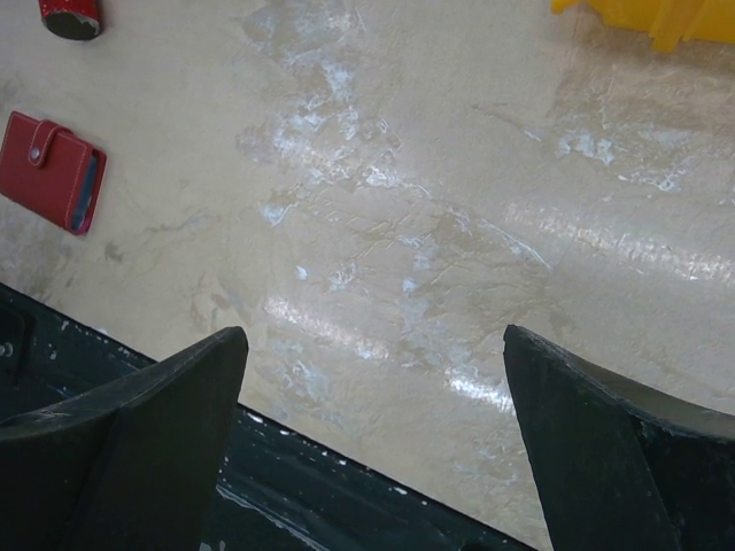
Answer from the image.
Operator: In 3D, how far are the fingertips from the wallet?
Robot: Something like 14.4 inches.
